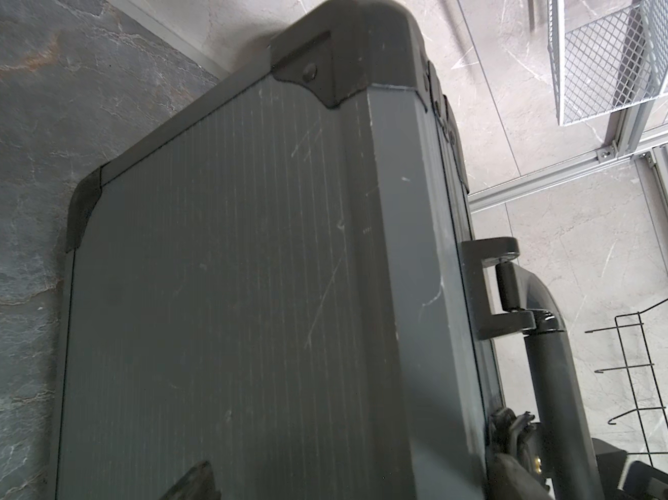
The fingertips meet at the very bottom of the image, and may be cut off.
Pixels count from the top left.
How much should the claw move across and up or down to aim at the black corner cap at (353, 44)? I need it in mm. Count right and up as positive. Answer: (1, 106)
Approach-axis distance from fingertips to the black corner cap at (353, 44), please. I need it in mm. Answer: 70
